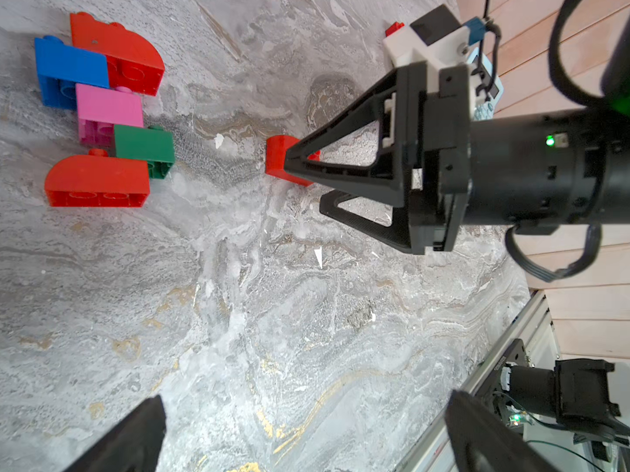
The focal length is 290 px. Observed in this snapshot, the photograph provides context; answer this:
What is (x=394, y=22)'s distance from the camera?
420mm

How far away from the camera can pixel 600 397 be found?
372mm

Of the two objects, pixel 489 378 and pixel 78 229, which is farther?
pixel 489 378

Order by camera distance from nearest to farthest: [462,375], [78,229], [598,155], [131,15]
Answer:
[598,155] → [78,229] → [131,15] → [462,375]

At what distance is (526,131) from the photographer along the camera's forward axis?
146 millimetres

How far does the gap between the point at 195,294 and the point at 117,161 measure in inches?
3.65

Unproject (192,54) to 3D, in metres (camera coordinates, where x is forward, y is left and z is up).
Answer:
(0.234, 0.099, 0.137)

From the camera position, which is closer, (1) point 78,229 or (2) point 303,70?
(1) point 78,229

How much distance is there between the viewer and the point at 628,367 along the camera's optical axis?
36.3 cm

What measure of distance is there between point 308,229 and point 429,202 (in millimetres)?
138

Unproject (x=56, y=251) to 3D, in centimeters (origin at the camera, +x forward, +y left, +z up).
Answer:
(16.2, 14.7, -0.8)

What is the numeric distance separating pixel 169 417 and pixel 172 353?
3.6 cm

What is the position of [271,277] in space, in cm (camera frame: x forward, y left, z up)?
(24.5, 3.7, -3.3)

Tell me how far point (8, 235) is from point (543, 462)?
235mm

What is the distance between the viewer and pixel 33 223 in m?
0.158

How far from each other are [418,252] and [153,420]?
15.0 cm

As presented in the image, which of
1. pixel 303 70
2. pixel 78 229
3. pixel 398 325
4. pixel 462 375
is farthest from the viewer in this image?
pixel 462 375

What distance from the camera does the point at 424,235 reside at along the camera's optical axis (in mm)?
164

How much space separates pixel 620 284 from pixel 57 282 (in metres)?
0.861

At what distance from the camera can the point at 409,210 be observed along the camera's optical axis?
0.163 metres

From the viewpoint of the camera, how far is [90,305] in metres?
0.167

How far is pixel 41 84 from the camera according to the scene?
0.505 ft

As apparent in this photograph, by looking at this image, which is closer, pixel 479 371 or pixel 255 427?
pixel 255 427
